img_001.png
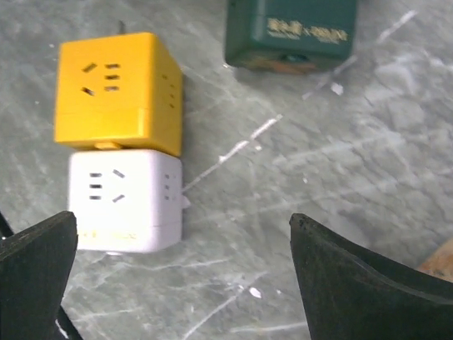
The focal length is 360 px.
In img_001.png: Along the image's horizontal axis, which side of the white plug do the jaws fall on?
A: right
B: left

A

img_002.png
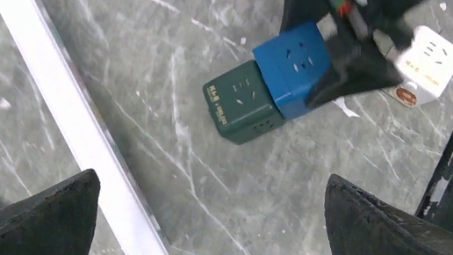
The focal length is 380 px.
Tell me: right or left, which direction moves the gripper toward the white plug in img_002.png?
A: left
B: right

B

